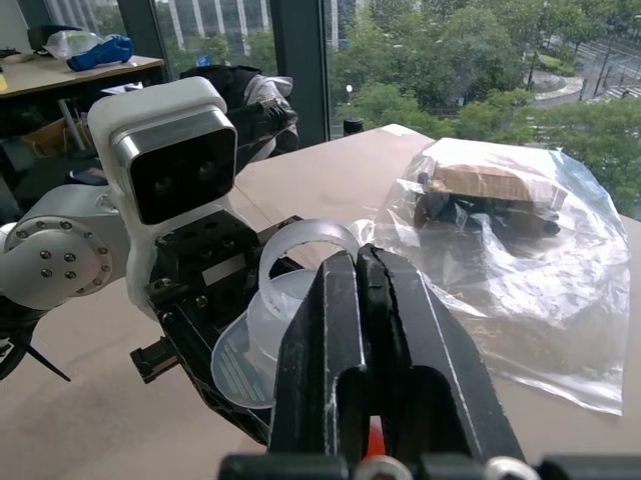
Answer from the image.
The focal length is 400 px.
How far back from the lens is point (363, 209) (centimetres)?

Roughly 51.3 cm.

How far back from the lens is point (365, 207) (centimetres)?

Roughly 51.7 cm.

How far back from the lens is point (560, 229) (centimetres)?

Roughly 38.6 cm.

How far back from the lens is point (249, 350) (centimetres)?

Roughly 12.6 cm.

